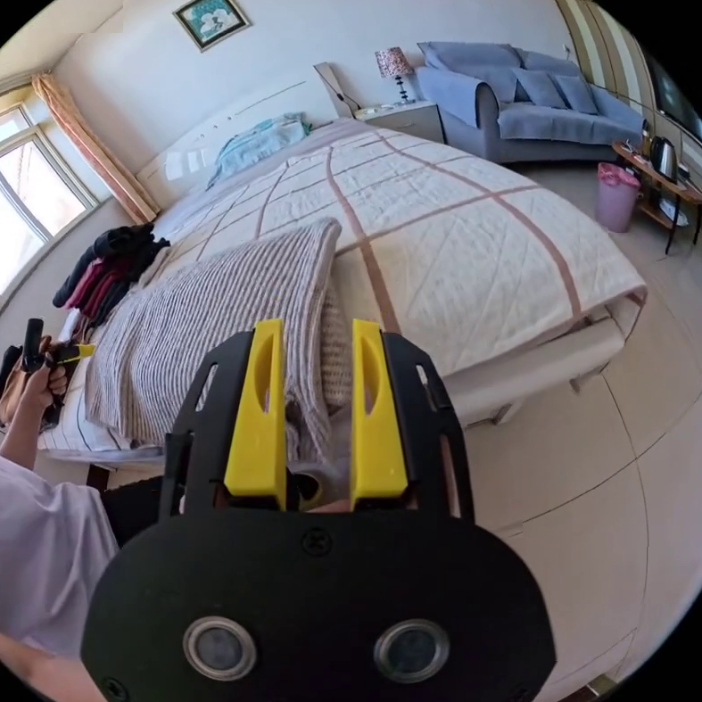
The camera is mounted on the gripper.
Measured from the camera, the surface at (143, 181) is 59.4 inches away.
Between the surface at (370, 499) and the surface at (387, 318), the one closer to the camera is the surface at (370, 499).
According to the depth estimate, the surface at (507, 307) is 7.7 inches from the camera.
